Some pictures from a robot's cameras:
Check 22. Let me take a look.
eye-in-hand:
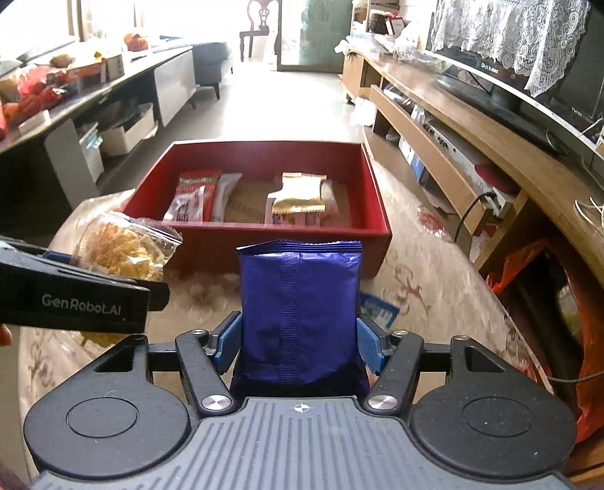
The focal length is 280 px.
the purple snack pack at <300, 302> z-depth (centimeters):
12.5
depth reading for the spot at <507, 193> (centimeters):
34.5
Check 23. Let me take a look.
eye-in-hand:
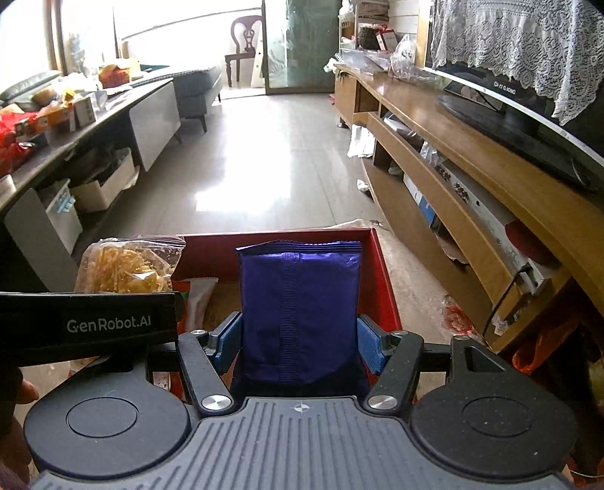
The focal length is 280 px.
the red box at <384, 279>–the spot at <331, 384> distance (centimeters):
13.7
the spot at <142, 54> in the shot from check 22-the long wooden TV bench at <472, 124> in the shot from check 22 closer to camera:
long wooden TV bench at <472, 124> in the shot from check 22
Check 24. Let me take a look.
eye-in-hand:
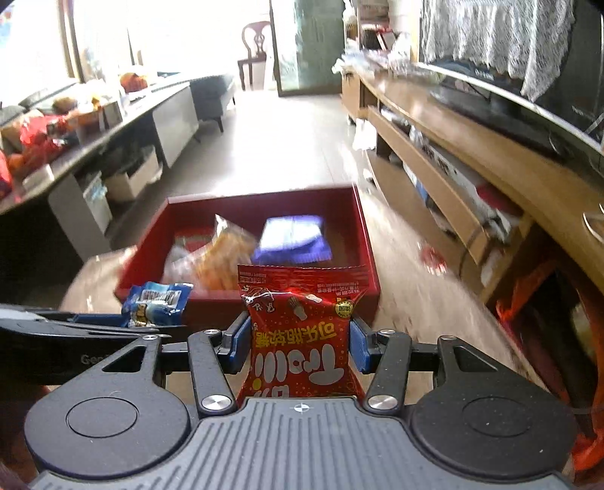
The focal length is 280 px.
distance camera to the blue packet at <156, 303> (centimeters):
18.3
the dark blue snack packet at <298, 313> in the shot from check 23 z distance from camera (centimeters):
12.5
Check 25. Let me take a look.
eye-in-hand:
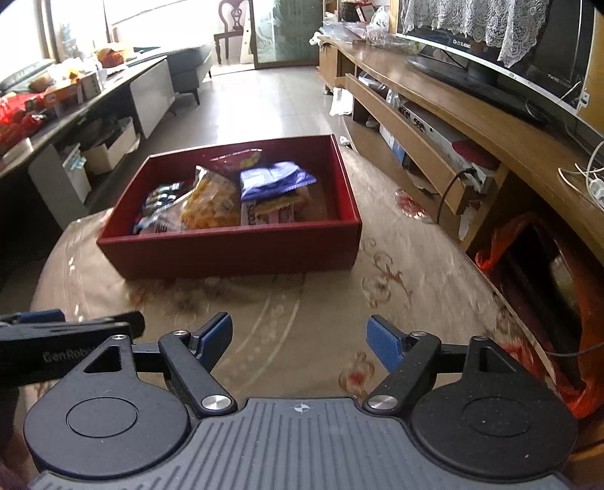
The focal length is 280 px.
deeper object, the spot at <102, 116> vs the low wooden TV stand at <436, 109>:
spot at <102, 116>
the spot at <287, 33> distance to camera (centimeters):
200.8
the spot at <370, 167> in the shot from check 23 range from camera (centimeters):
84.8
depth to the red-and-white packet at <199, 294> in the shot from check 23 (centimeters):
27.6
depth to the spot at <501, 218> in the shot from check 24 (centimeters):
33.2
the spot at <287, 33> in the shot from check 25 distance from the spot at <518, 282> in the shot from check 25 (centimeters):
270.8
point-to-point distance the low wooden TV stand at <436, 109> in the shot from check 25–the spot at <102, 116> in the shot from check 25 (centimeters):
107.7
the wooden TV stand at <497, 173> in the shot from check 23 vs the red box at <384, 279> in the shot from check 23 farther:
wooden TV stand
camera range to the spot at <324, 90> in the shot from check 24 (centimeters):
234.4
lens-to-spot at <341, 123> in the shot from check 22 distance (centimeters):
129.2
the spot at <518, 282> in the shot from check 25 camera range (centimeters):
35.8
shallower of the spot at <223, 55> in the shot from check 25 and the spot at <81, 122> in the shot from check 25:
spot at <81, 122> in the shot from check 25
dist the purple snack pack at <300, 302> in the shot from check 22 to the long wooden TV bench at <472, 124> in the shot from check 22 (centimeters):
46.1
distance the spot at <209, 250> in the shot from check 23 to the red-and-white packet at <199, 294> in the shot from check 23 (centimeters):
4.8
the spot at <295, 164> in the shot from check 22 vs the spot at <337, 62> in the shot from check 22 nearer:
spot at <295, 164> in the shot from check 22
